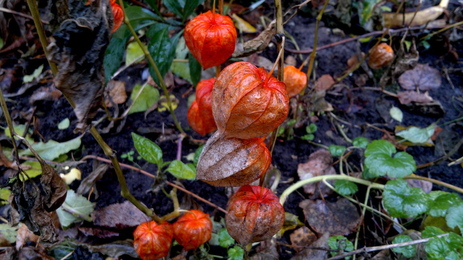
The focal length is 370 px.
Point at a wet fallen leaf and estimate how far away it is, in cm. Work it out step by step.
Location: (331, 216)
Endpoints: (299, 206), (361, 222)
Apparent size = √((361 − 299)² + (222 − 206)²) = 64 px
Real size ≈ 6.0 cm
Distance from the camera = focal length × real size ÷ apparent size = 370 × 6.0 ÷ 64 = 34.7 cm
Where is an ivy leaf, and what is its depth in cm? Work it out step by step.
Location: (386, 161)
Endpoints: (365, 152), (416, 169)
Apparent size = √((416 − 365)² + (169 − 152)²) = 54 px
Real size ≈ 4.8 cm
Distance from the camera = focal length × real size ÷ apparent size = 370 × 4.8 ÷ 54 = 32.9 cm
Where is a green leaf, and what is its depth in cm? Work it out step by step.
Location: (161, 49)
Endpoints: (160, 85), (164, 2)
Apparent size = √((164 − 160)² + (85 − 2)²) = 83 px
Real size ≈ 7.7 cm
Distance from the camera = focal length × real size ÷ apparent size = 370 × 7.7 ÷ 83 = 34.3 cm
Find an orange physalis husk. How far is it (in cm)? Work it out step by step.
Location: (248, 101)
Endpoints: (215, 83), (282, 121)
Apparent size = √((282 − 215)² + (121 − 83)²) = 77 px
Real size ≈ 4.4 cm
Distance from the camera = focal length × real size ÷ apparent size = 370 × 4.4 ÷ 77 = 21.1 cm
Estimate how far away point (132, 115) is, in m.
0.426
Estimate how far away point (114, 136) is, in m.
0.401
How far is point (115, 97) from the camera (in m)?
0.440
